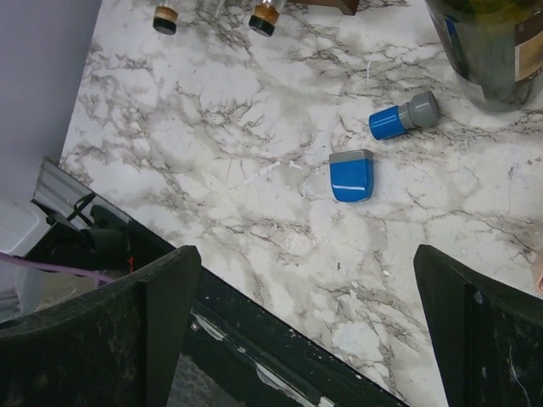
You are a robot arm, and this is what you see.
> To give the small blue plastic cap at (x=385, y=125) more sideways clearance from the wine bottle at (x=500, y=34), which way should the small blue plastic cap at (x=385, y=125) be slid in the image, right or left?
left
> To guard the wine bottle at (x=500, y=34) against a sideways collision with the small blue plastic cap at (x=385, y=125), on which side of the wine bottle at (x=500, y=34) should a bumper go, left or right?
left
> With only the camera's flash lighting them and equally reflective surfaces, which should I tell someone will look dimmer, the wine bottle at (x=500, y=34) or the small blue plastic cap at (x=385, y=125)?
the small blue plastic cap
